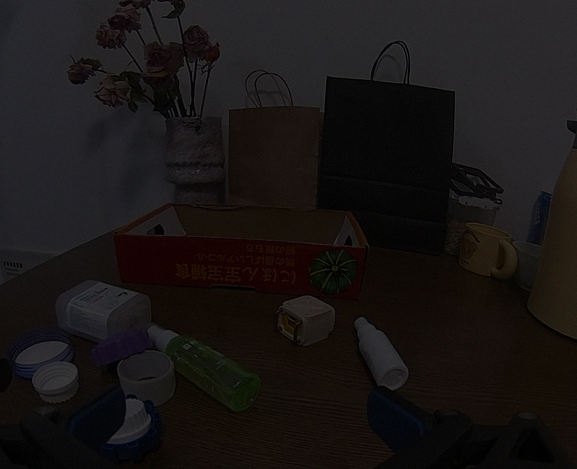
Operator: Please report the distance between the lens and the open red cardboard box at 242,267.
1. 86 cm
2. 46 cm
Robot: 2
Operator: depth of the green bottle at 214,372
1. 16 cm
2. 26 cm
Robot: 2
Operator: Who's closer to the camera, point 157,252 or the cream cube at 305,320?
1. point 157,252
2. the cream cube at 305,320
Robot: 2
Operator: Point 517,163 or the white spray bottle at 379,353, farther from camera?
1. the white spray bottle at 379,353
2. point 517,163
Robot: 2
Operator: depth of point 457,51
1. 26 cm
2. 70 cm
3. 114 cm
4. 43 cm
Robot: 2
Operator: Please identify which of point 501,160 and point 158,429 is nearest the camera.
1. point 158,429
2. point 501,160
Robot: 1
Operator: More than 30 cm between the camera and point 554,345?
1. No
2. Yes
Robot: 2
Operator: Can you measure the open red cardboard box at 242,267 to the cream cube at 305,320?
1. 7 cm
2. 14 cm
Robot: 2
